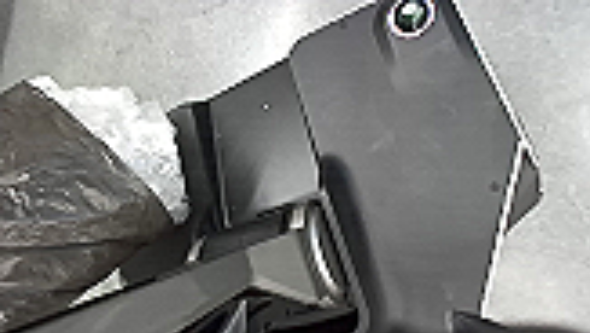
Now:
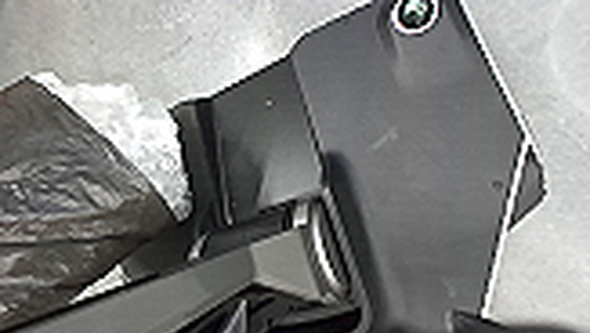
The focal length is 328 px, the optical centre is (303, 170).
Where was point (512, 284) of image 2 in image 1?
hidden
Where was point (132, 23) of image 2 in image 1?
out of view
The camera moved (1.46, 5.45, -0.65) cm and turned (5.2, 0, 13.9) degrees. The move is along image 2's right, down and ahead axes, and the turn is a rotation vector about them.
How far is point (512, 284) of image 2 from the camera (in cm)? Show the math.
Match in image 1: hidden, so can't triangulate
Estimated depth ≈ 59.9 cm
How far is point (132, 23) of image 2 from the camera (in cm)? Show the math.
Match in image 1: out of view, so can't triangulate
Estimated depth ≈ 94.5 cm
